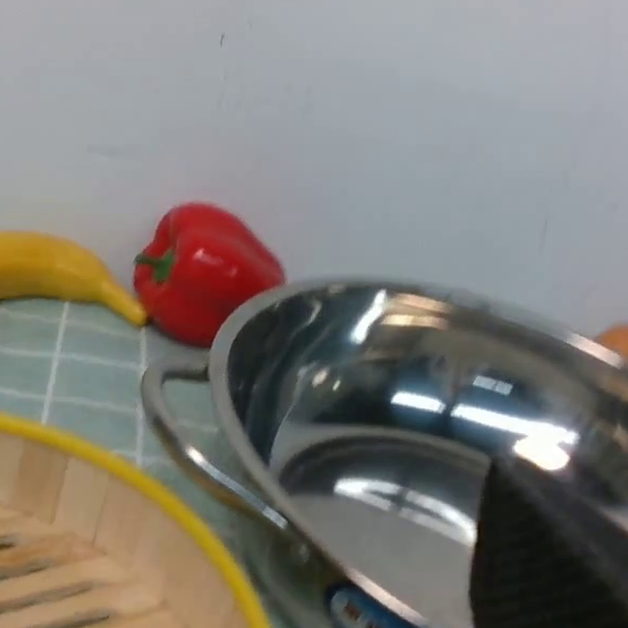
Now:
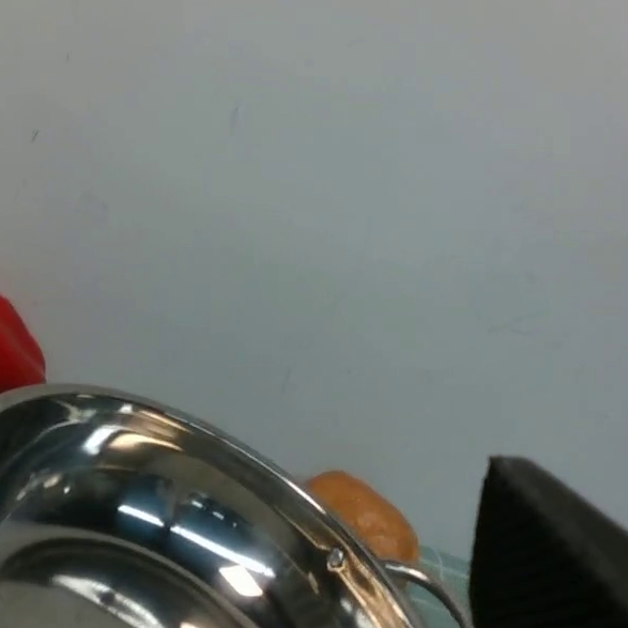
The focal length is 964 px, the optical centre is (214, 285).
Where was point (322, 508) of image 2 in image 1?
[617, 359]
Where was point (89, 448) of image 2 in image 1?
[350, 339]
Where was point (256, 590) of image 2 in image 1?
[560, 459]
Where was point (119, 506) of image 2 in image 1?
[392, 396]
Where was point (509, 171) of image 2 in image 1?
out of view
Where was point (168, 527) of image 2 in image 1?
[449, 411]
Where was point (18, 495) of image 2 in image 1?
[289, 399]
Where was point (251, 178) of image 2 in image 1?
[458, 25]
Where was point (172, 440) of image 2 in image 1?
[435, 317]
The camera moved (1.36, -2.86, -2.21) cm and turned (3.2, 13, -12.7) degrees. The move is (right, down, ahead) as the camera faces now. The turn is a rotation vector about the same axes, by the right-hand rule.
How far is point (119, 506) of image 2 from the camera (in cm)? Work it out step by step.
Same point in image 1: (392, 396)
Lens distortion: small
With the camera's turn undone = (392, 396) rotated by (-3.2, -13, 12.7) degrees = (139, 461)
Disparity in y = 461 - 506 = -45 px
Pixels from centre = 461 - 285 = 176 px
Depth = (focal length · move down - pixels from centre · move ahead) / disparity = (964 · (-2.86) - 176 · (-2.21)) / (-45) = (-2757.04 - (-388.96)) / (-45) = -2368.08 / (-45) = 52.6 cm
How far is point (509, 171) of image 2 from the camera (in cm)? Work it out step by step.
Same point in image 1: out of view, so can't triangulate
Depth by eye ≈ 60.9 cm
